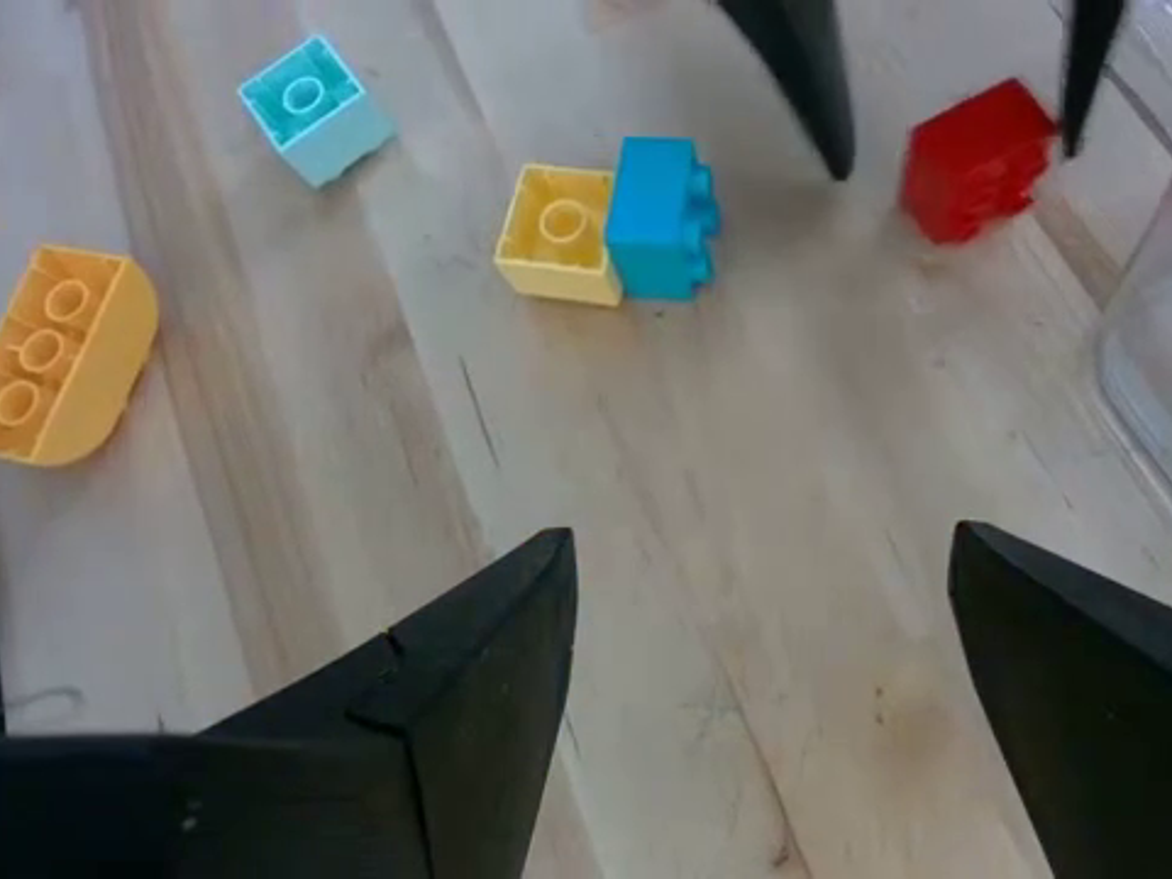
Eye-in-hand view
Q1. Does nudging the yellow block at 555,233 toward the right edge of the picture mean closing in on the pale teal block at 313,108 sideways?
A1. no

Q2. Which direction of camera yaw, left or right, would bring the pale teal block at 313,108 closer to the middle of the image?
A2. left

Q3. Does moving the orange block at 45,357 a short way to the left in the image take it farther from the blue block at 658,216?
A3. yes

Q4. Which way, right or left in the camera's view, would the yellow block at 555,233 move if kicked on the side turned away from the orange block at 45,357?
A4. left

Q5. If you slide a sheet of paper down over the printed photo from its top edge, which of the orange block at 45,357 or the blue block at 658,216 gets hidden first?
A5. the blue block

